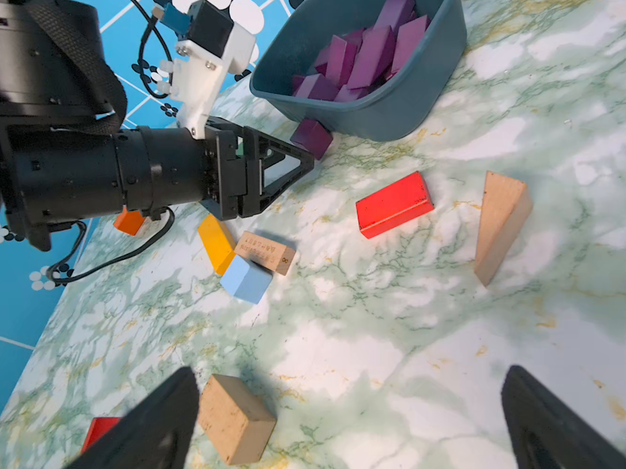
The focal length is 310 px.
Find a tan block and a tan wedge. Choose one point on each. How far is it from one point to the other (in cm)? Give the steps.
Tan block: at (236, 416), depth ≈ 22.0 cm
Tan wedge: at (500, 227), depth ≈ 18.2 cm
Difference in the image plane ≈ 20.8 cm
Depth difference = 22.0 - 18.2 = 3.8 cm
Distance = √(difference in the image plane² + depth difference²) = √(20.8² + 3.8²) = 21.1 cm
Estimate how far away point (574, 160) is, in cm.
20.6
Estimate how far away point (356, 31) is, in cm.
40.6
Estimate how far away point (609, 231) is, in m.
0.179
